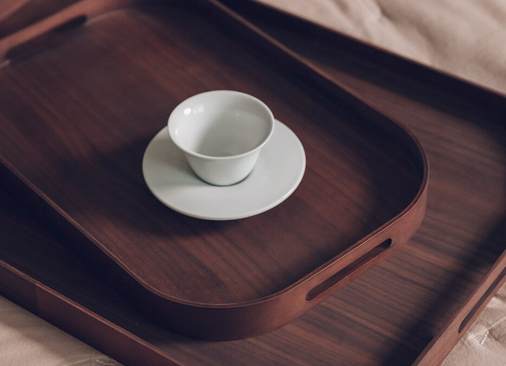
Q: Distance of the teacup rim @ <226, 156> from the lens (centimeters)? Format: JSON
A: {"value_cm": 77.5}
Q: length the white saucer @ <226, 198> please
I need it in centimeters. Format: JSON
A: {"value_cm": 12.7}
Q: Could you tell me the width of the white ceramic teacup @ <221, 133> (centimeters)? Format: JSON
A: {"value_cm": 8.6}
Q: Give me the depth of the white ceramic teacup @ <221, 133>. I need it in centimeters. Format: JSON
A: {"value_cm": 83.5}
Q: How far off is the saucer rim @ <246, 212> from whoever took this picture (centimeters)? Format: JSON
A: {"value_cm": 78.0}
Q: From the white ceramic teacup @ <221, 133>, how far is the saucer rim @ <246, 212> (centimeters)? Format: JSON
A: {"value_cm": 8.8}
